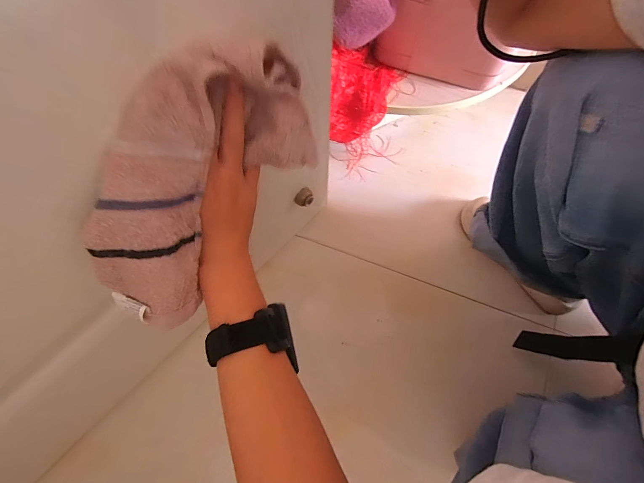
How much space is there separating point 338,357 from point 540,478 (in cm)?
42.6

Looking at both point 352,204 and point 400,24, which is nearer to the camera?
point 400,24

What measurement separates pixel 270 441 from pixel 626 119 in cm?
32.7

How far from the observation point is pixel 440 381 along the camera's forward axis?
0.556 metres

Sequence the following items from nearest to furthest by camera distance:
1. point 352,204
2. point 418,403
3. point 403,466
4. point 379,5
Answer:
point 379,5, point 403,466, point 418,403, point 352,204

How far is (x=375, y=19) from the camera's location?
1.485 feet

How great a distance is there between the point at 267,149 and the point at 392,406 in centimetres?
48.6

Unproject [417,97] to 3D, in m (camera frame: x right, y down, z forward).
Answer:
(0.169, -0.255, 0.559)

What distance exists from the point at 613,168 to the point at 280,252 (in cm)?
47.5

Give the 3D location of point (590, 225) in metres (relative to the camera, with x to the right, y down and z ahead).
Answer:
(0.229, -0.014, 0.269)

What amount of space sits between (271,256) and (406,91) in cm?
38.7

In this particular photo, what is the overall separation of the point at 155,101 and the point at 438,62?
514mm

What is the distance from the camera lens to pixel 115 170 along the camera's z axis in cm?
19.0

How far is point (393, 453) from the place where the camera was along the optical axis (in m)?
0.494

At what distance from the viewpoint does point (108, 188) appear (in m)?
0.193

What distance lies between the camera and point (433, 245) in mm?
614

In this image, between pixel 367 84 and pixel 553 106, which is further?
pixel 367 84

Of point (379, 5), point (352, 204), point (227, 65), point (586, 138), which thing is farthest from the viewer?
point (352, 204)

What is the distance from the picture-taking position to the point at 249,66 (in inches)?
7.15

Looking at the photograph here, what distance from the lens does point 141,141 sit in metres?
0.187

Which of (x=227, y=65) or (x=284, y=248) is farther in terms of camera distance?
(x=284, y=248)

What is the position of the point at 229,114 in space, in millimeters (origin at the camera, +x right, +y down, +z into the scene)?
(-67, -92, 229)

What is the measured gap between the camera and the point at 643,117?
21.1 cm
